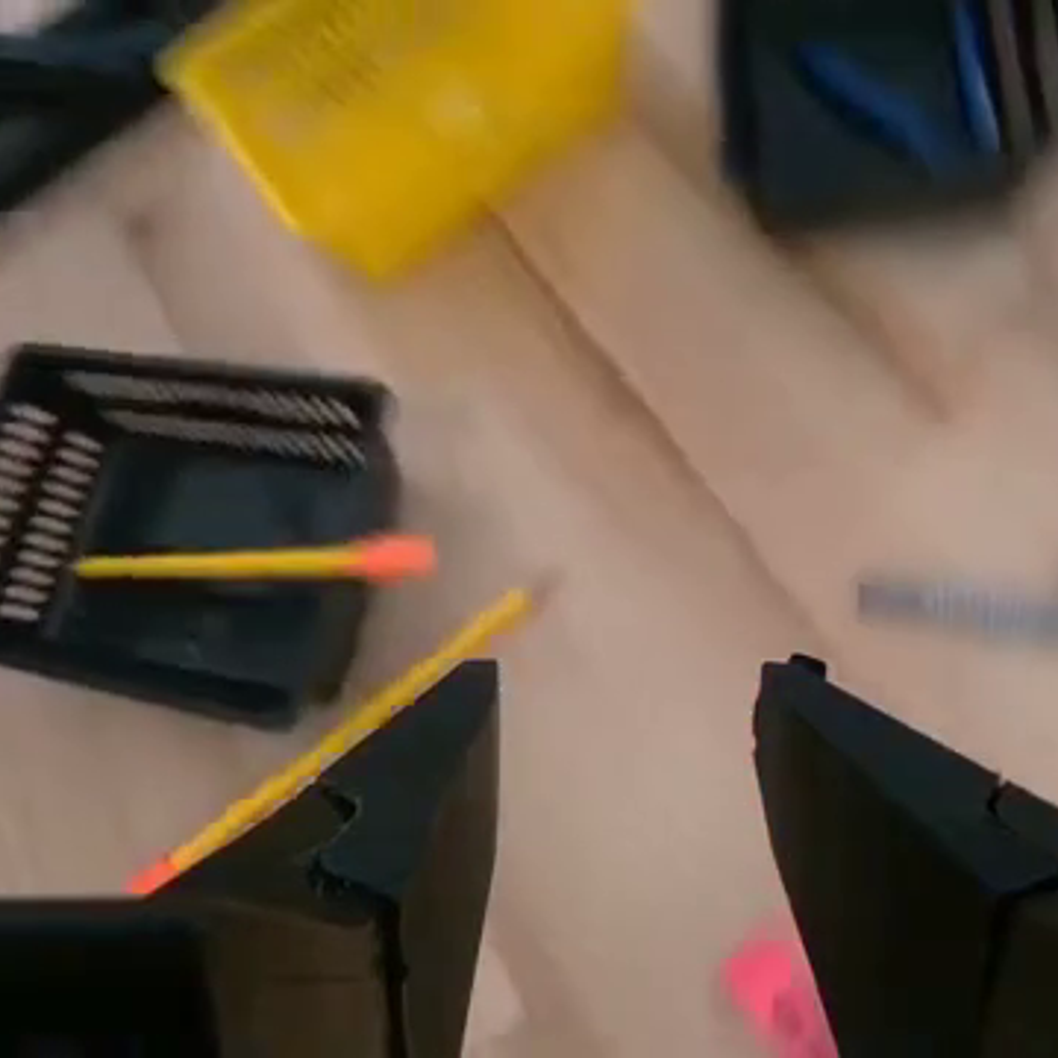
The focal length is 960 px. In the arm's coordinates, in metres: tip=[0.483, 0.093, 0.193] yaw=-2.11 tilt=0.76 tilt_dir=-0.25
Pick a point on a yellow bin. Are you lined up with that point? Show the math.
Yellow bin: pixel (389, 104)
Where the gripper would land if it went straight down: (751, 820)
Offset right in the picture ≈ -0.129 m
Offset up in the picture ≈ 0.293 m
Picture right, in the arm's axes = (cos(yaw), sin(yaw)) = (cos(-2.11), sin(-2.11)) = (-0.513, -0.858)
Picture up, in the arm's axes = (-sin(yaw), cos(yaw)) = (0.858, -0.513)
Move = offset right × picture right + offset up × picture up = -0.129 × (-0.513, -0.858) + 0.293 × (0.858, -0.513) = (0.318, -0.040) m
Goal = tip + move = (0.483, 0.093) + (0.318, -0.040) = (0.801, 0.053) m
Distance to move = √(0.318² + (-0.040)²) = 0.321 m
Lined up (within 0.02 m)? 0.321 ≥ 0.02, so no
